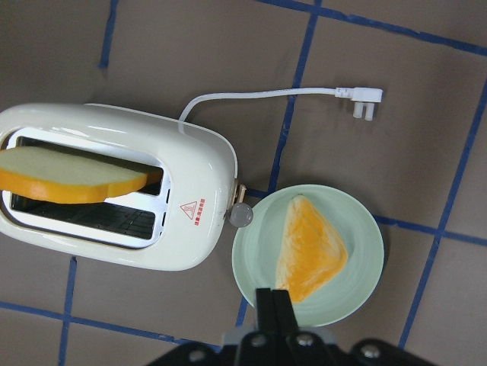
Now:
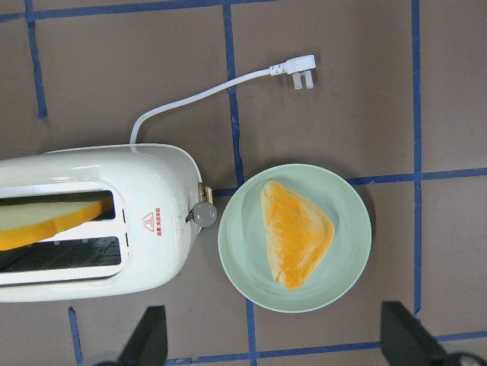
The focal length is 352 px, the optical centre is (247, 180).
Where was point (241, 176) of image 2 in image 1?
[274, 182]
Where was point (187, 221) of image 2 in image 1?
[223, 217]
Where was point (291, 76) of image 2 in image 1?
[353, 103]
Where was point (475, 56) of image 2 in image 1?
out of view
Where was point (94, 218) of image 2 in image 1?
[139, 190]
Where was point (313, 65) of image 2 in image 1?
[379, 100]
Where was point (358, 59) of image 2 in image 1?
[421, 105]
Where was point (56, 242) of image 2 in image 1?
hidden
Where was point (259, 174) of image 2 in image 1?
[294, 187]
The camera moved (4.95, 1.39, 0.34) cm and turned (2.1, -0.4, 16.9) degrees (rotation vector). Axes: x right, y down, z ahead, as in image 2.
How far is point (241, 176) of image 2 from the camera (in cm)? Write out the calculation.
Same point in image 1: (274, 182)
Lens distortion: small
Corrected for the turn = (274, 182) rotated by (-2.1, 0.4, -16.9) degrees = (278, 186)
Parallax in x = 278 − 241 = 37 px
Pixels from centre = 278 − 247 = 31 px
Depth = (focal length × move right − pixels from centre × move ahead) / parallax = (352 × 4.95 − 31 × 0.34) / 37 = (1742.4 − 10.54) / 37 = 1731.86 / 37 = 46.8 cm
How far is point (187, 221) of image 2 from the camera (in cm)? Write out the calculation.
Same point in image 1: (223, 217)
Lens distortion: small
Corrected for the turn = (223, 217) rotated by (-2.1, 0.4, -16.9) degrees = (239, 235)
Parallax in x = 239 − 187 = 52 px
Pixels from centre = 239 − 247 = -8 px
Depth = (focal length × move right − pixels from centre × move ahead) / parallax = (352 × 4.95 − (-8) × 0.34) / 52 = (1742.4 − (-2.72)) / 52 = 1745.12 / 52 = 33.6 cm
